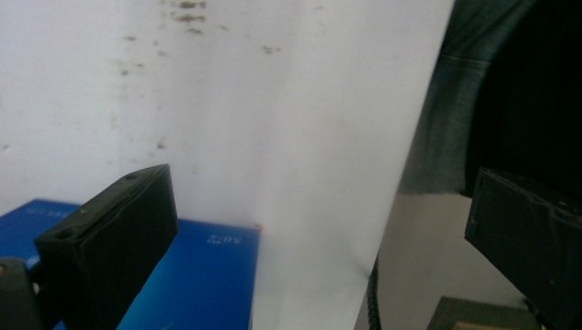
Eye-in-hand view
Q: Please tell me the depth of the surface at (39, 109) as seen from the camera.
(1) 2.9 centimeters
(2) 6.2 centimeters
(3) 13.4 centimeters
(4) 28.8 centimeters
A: 4
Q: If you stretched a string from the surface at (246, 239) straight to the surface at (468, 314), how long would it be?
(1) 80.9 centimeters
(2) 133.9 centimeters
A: 2
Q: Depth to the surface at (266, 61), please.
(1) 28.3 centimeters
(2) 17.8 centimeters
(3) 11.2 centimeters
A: 1
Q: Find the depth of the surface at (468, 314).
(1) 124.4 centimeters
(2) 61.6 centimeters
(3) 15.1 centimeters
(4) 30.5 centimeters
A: 1
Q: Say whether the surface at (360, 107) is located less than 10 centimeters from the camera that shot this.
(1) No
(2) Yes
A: 1
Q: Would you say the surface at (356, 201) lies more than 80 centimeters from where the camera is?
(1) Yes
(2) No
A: 2
